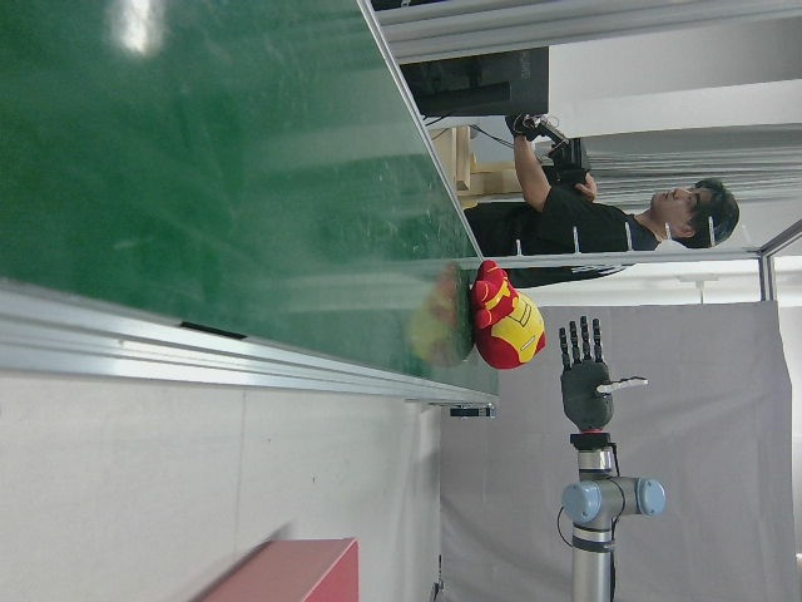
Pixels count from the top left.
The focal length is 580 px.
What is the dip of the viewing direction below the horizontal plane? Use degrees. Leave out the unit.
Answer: 14
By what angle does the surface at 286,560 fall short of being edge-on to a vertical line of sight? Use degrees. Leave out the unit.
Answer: 4
